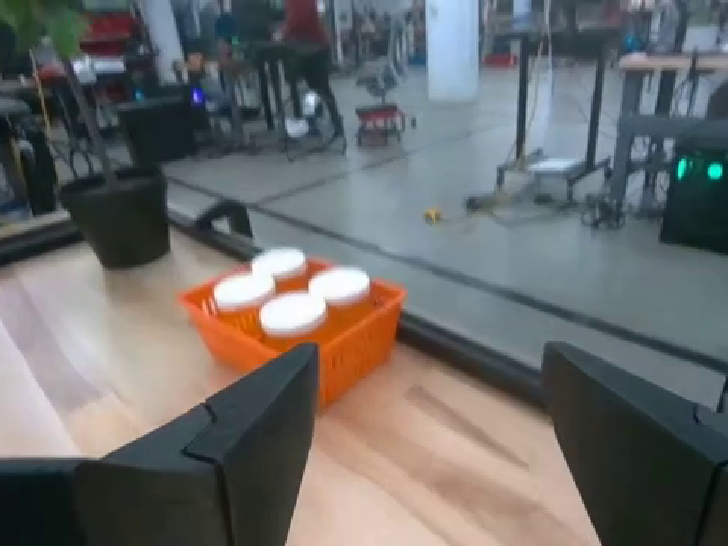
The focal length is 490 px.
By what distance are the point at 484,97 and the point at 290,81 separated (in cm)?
207.0

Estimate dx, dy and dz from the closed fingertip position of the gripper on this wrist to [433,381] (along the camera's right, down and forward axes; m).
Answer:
(0.036, 0.062, 0.257)

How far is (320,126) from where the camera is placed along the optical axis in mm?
4652

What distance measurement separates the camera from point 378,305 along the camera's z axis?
0.380 metres

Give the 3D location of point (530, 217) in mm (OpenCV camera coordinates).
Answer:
(961, -320, 2805)

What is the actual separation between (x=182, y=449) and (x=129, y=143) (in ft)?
17.152

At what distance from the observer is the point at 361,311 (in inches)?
14.63

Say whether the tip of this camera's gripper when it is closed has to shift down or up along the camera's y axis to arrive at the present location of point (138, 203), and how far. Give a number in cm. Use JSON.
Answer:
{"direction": "up", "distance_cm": 9.7}

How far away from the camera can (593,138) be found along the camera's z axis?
9.953 ft

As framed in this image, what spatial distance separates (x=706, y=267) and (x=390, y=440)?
234.0 cm

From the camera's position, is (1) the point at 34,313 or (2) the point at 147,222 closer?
(1) the point at 34,313

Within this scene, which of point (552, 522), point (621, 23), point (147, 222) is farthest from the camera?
point (621, 23)

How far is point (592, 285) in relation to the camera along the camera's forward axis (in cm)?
206.6

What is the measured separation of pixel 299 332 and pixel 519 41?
10.112 ft

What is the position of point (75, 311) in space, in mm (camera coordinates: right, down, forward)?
(-294, 39, 511)

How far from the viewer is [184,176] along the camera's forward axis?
4305mm

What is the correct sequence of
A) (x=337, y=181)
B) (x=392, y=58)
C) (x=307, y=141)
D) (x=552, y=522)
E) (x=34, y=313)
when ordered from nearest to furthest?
1. (x=552, y=522)
2. (x=34, y=313)
3. (x=337, y=181)
4. (x=307, y=141)
5. (x=392, y=58)

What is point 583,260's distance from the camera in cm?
228.7

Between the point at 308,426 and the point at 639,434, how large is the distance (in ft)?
0.189

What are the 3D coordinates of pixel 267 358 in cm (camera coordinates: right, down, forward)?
(-6.4, 5.8, 33.4)

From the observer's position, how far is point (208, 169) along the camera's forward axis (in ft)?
14.564

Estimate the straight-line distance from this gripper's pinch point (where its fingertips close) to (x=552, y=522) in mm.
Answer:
202

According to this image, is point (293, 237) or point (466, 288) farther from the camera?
point (293, 237)

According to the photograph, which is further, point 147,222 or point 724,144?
point 724,144

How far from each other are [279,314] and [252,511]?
272 mm

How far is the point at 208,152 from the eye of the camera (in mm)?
4903

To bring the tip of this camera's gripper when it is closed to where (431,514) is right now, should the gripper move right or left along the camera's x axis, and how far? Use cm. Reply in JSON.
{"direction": "right", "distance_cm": 2.2}
